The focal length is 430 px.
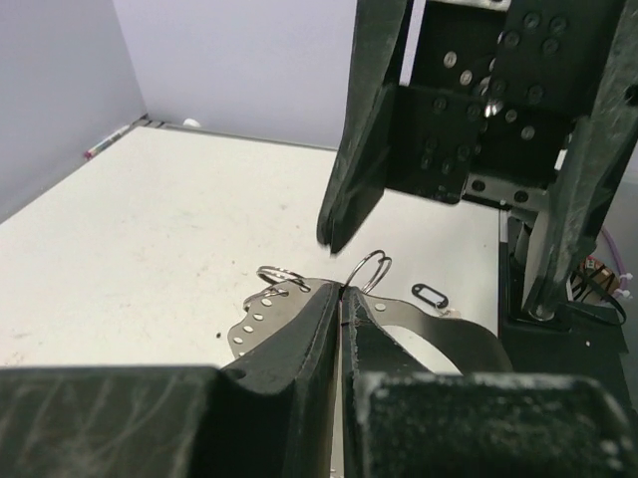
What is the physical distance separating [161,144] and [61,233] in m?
0.265

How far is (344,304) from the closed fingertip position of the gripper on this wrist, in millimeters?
20

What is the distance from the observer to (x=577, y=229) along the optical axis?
0.404ft

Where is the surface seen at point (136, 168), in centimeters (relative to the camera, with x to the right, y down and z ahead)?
(-31.1, -12.0, 76.8)

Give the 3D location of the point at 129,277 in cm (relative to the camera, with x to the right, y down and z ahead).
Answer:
(-23.8, 4.9, 56.5)

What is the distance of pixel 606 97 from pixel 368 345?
0.119 meters

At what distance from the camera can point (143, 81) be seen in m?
0.920

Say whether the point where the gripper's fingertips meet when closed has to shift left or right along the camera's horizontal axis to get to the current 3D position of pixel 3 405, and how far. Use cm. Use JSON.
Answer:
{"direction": "left", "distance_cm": 3.2}

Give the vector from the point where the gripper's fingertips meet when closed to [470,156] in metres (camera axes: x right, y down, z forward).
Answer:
(0.058, -0.055, 0.036)

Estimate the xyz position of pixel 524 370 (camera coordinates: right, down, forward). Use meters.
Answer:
(0.213, 0.137, 0.426)

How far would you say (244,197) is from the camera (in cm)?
68.8

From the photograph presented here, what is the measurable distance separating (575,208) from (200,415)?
12.9 cm

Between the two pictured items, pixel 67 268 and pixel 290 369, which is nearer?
pixel 290 369

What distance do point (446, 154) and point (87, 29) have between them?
82.8 cm

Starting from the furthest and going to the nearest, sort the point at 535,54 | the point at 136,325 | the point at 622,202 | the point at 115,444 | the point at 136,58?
the point at 136,58, the point at 622,202, the point at 136,325, the point at 535,54, the point at 115,444

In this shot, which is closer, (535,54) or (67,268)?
(535,54)

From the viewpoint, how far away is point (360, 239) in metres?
0.601

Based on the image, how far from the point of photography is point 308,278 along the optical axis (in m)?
0.548

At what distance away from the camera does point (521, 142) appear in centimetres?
18.1

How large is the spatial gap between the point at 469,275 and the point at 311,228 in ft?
0.747

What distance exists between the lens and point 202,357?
1.528 feet

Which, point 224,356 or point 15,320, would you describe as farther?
point 15,320

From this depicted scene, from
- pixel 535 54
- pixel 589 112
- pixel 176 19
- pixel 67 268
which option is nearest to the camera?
pixel 589 112

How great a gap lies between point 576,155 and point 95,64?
89.1 centimetres

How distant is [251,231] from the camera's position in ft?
2.045

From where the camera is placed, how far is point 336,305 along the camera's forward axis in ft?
0.441

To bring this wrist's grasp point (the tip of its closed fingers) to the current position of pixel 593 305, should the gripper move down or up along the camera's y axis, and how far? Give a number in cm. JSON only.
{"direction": "down", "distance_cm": 6.0}
